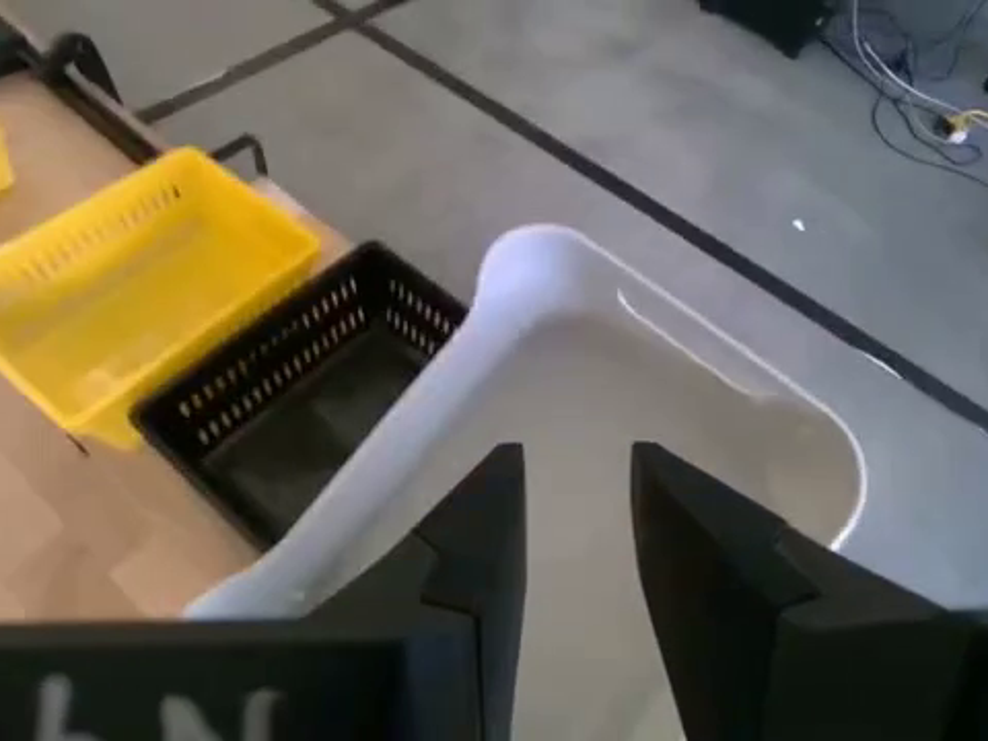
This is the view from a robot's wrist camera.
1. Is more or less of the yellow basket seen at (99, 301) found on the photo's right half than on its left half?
Less
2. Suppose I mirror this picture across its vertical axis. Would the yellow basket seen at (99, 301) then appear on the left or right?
Right
